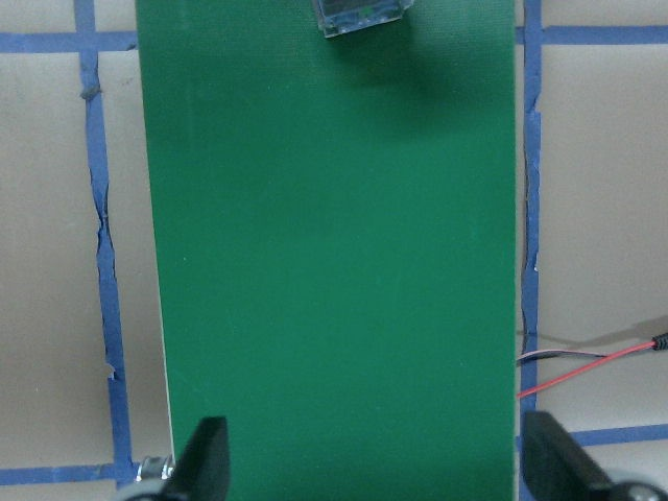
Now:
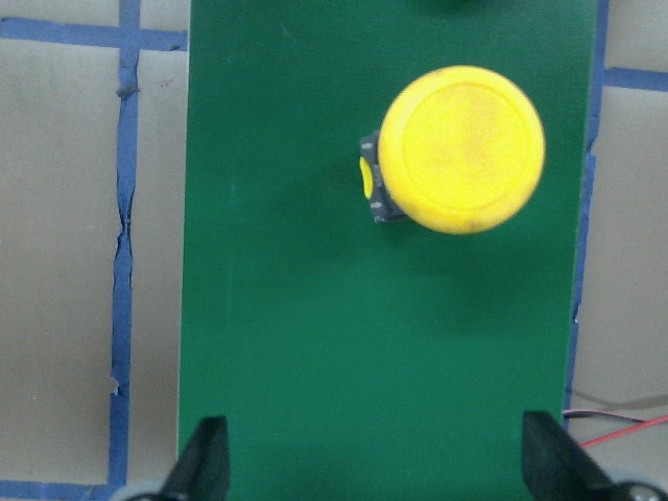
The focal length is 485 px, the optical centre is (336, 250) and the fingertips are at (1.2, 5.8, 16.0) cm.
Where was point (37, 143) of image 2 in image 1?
[11, 151]
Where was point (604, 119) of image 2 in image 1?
[546, 76]
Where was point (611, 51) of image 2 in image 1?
[546, 10]
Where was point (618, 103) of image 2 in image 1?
[558, 60]
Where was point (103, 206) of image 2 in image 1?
[80, 204]
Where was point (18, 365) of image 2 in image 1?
[17, 359]
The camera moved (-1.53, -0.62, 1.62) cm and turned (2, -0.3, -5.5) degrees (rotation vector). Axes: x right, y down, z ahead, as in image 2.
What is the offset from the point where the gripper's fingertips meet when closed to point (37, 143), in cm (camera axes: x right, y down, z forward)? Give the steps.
Same point in image 1: (11, 151)
Lens distortion: small
Without the rotation = (11, 151) rotated by (-2, 0.3, 5.5) degrees = (27, 139)
Parallax in x = 27 − 37 = -10 px
Pixels from centre = 27 − 336 = -309 px
Depth = (focal length × move right − pixels from centre × move ahead) ÷ parallax = (485 × (-1.53) − (-309) × 1.62) ÷ (-10) = (-742.05 − (-500.58)) ÷ (-10) = -241.47 ÷ (-10) = 24.1 cm
Right of the camera = (x − centre x) × depth ÷ focal length = (37 − 336) × 24.1 ÷ 485 = -14.9 cm
Down from the camera = (y − centre y) × depth ÷ focal length = (143 − 250) × 24.1 ÷ 485 = -5.3 cm
From the fingertips = (right, down, depth) − fingertips = (-14.9, -5.3, 24.1) − (1.2, 5.8, 16.0) = (-16.1, -11.1, 8.1) cm
Is that point where the fingertips would close? no
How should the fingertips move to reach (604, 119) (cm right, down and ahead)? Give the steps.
Same point in image 1: (546, 76)
Lens distortion: small
Without the rotation = (546, 76) rotated by (-2, 0.3, 5.5) degrees = (561, 115)
Parallax in x = 561 − 604 = -43 px
Pixels from centre = 561 − 336 = 225 px
Depth = (focal length × move right − pixels from centre × move ahead) ÷ parallax = (485 × (-1.53) − 225 × 1.62) ÷ (-43) = (-742.05 − 364.5) ÷ (-43) = -1106.55 ÷ (-43) = 25.7 cm
Right of the camera = (x − centre x) × depth ÷ focal length = (604 − 336) × 25.7 ÷ 485 = 14.2 cm
Down from the camera = (y − centre y) × depth ÷ focal length = (119 − 250) × 25.7 ÷ 485 = -6.9 cm
From the fingertips = (right, down, depth) − fingertips = (14.2, -6.9, 25.7) − (1.2, 5.8, 16.0) = (13.0, -12.7, 9.7) cm
Is that point where the fingertips would close? no
